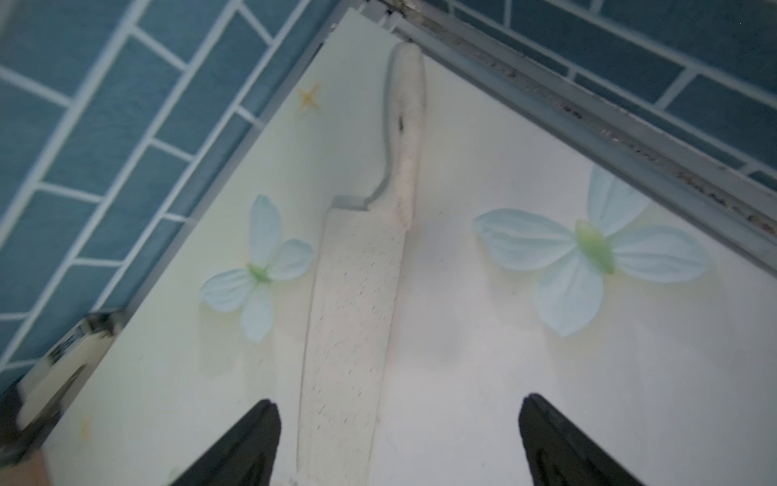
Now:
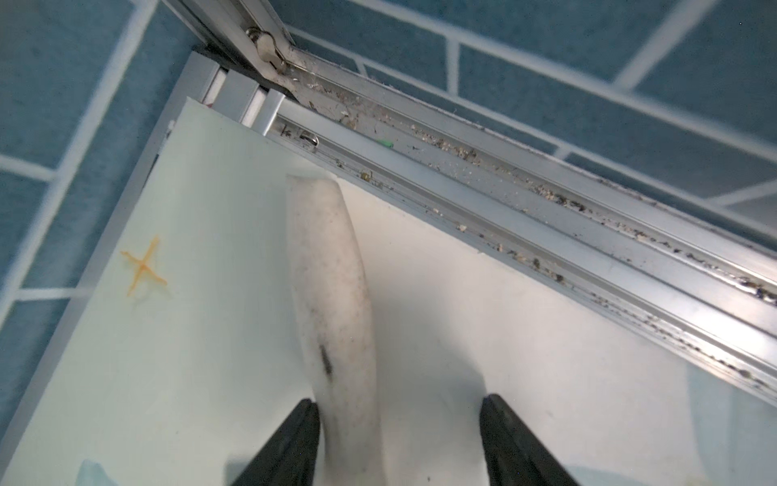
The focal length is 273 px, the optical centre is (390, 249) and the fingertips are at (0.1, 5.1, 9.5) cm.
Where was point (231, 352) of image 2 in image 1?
[347, 143]
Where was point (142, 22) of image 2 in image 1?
out of view
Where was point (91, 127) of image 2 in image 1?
[293, 19]
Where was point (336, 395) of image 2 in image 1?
[402, 140]
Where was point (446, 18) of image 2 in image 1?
out of view
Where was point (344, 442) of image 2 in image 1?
[401, 164]
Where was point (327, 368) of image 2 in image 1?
[400, 127]
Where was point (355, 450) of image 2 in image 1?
[406, 171]
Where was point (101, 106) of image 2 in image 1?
[301, 8]
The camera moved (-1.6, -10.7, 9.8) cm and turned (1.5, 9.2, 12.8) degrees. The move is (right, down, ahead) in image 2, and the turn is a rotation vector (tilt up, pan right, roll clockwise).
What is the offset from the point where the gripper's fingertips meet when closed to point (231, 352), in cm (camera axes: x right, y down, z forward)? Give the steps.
In image 1: (347, 143)
Lens distortion: small, but non-square pixels can throw off triangulation
Depth ≈ 12.2 cm
Right of the camera ≈ -7.1 cm
Down from the camera ≈ 4.3 cm
From the fingertips = (right, down, depth) − fingertips = (-7.1, 4.3, 12.2) − (0.1, 5.1, 9.5) = (-7.2, -0.8, 2.7) cm
Between the fingers? no
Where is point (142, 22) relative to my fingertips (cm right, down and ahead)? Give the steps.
In image 1: out of view, so can't triangulate
Depth ≈ 14.1 cm
Right of the camera ≈ -12.9 cm
Down from the camera ≈ -10.9 cm
From the fingertips = (right, down, depth) − fingertips = (-12.9, -10.9, 14.1) − (0.1, 5.1, 9.5) = (-13.0, -16.0, 4.6) cm
Between the fingers? no
